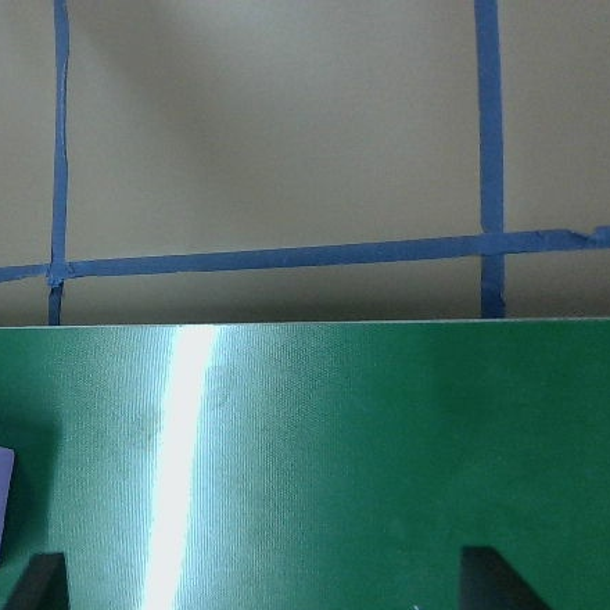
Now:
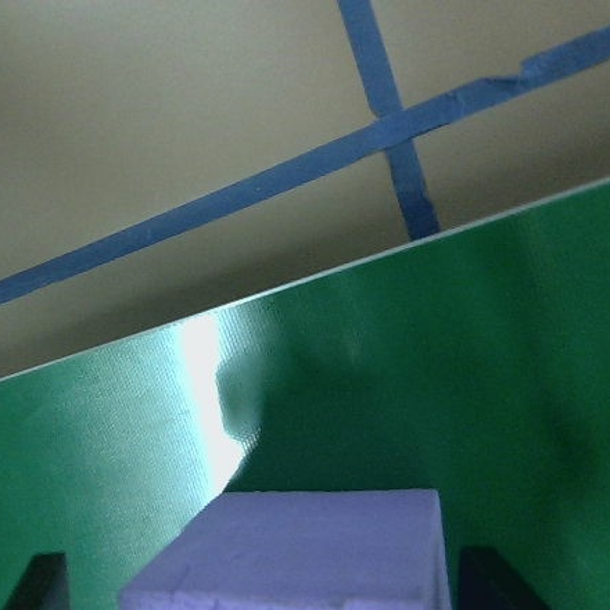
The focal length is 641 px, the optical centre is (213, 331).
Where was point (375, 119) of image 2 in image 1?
[481, 232]
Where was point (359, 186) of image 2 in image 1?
[455, 274]
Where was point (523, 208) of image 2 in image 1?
[578, 318]
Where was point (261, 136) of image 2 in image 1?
[394, 217]
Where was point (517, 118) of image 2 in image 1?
[581, 264]
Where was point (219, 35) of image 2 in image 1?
[387, 137]
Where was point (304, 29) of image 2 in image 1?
[450, 155]
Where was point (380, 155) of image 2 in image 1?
[477, 258]
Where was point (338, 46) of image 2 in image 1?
[471, 174]
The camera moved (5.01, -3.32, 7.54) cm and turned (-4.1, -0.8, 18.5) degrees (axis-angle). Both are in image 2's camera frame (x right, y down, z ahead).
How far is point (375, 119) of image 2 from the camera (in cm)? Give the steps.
Match in image 1: (481, 232)
Lens distortion: small
Corrected for the turn = (481, 232) rotated by (4.1, 0.8, -18.5) degrees = (443, 101)
Parallax in x = 443 − 375 = 68 px
Pixels from centre = 443 − 213 = 230 px
Depth = (focal length × move right − pixels from centre × move ahead) / parallax = (641 × 5.01 − 230 × 7.54) / 68 = (3211.41 − 1734.2) / 68 = 1477.21 / 68 = 21.7 cm
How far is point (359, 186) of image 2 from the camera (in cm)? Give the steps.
Match in image 1: (455, 274)
Lens distortion: small
Corrected for the turn = (455, 274) rotated by (4.1, 0.8, -18.5) degrees = (430, 151)
Parallax in x = 430 − 359 = 71 px
Pixels from centre = 430 − 213 = 217 px
Depth = (focal length × move right − pixels from centre × move ahead) / parallax = (641 × 5.01 − 217 × 7.54) / 71 = (3211.41 − 1636.18) / 71 = 1575.23 / 71 = 22.2 cm
